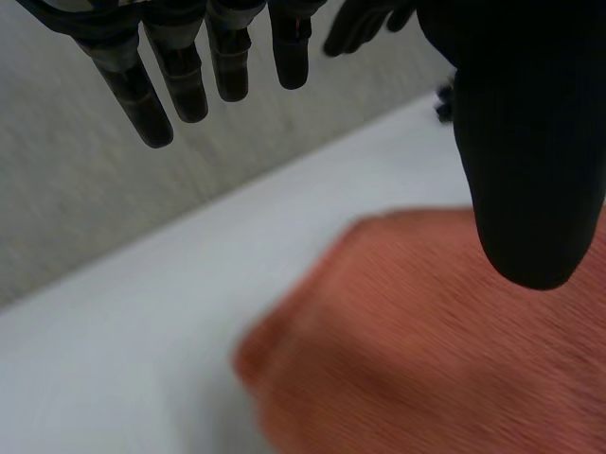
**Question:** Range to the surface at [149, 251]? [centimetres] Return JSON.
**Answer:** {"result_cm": 56}

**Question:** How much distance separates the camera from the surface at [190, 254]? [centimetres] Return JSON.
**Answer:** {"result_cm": 49}

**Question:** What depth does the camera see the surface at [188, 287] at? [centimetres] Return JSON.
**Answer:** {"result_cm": 40}

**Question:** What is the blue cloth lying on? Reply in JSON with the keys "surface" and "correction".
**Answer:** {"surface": "a white surface", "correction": "The cloth is orange-red, not blue."}

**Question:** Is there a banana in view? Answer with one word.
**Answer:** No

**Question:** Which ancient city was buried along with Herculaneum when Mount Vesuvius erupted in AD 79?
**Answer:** Pompeii was buried in that eruption.

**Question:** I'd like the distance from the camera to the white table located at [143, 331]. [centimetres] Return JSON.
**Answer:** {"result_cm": 35}

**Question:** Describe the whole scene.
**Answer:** A soft orange-red cloth lies on a smooth white surface, with a plain grey area beyond its edge. Dark gripper parts, including a row of finger-like prongs, reach in from the top of the picture. The background is rather blurry.

